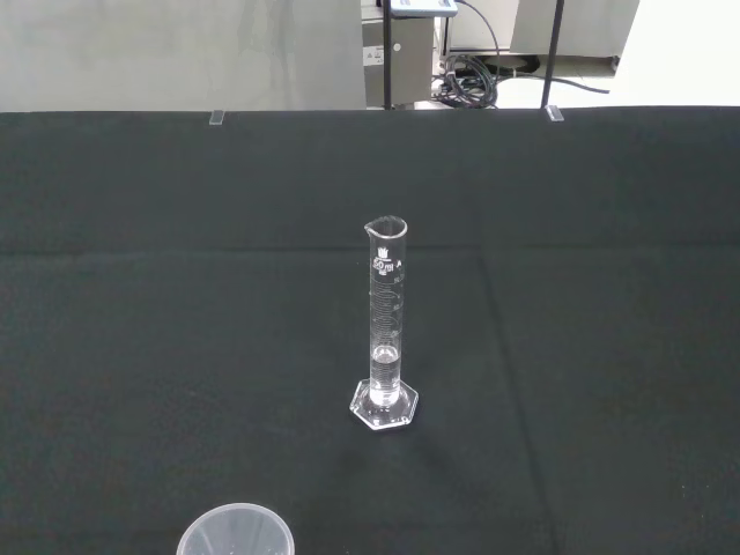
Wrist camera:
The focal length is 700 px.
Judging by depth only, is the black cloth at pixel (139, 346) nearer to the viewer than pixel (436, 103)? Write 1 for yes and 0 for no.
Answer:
1
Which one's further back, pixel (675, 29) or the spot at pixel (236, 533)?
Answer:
Pixel (675, 29) is the farther one.
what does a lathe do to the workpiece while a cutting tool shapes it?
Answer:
a lathe spins the workpiece while the tool cuts it.
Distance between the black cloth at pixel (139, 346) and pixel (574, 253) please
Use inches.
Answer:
Around 18.7 inches.
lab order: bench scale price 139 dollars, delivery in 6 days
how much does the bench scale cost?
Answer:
the bench scale costs 139 dollars.
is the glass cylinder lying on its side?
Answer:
no, it's standing upright.
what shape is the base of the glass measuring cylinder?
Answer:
the base is a hexagon.
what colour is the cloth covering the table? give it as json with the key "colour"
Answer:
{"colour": "black"}
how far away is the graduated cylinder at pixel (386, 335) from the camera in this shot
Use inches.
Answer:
The graduated cylinder at pixel (386, 335) sits about 22.2 inches away.
